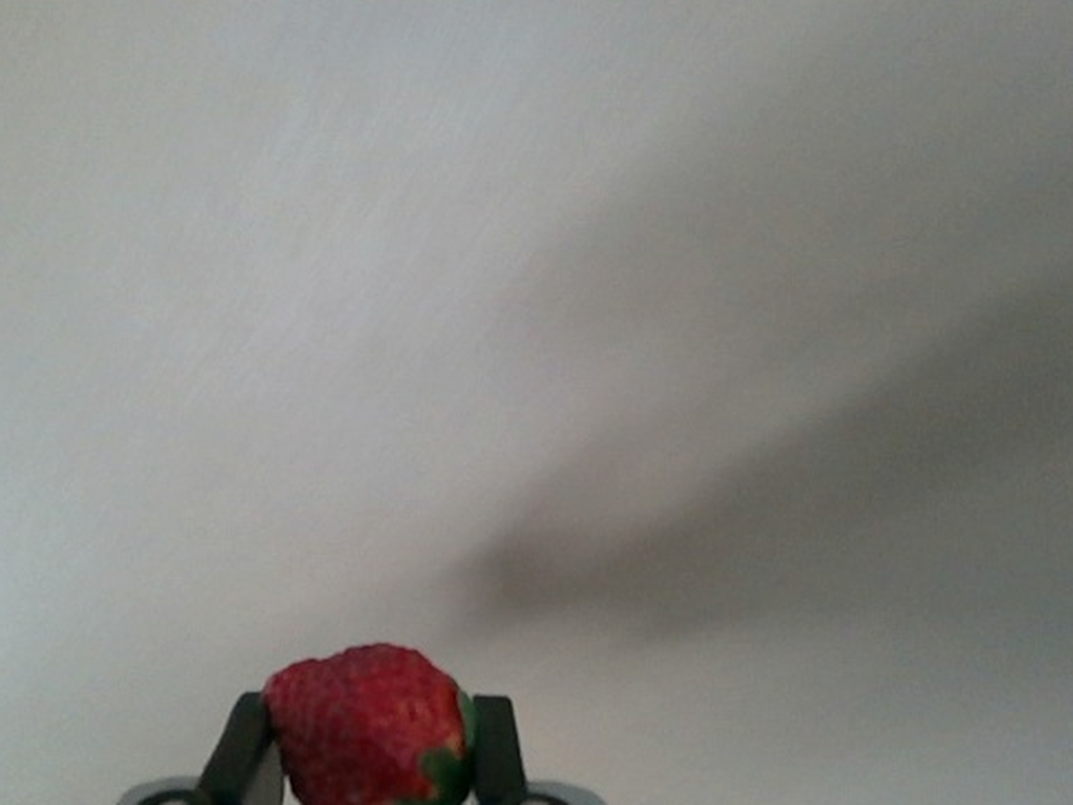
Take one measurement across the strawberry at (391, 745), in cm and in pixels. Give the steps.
Physical size ≈ 3.2 cm
Opposite edges: (288, 774), (471, 723)
Apparent size = √((471 − 288)² + (774 − 723)²) = 190 px
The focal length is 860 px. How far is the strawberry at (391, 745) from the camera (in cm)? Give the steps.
Distance = focal length × physical size / apparent size = 860 × 3.2 / 190 = 14.5 cm
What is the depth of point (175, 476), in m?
0.226
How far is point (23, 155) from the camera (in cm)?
21.3
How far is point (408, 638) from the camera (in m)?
0.222
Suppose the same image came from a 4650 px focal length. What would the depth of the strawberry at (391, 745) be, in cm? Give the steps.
Distance = focal length × physical size / apparent size = 4650 × 3.2 / 190 = 78.3 cm
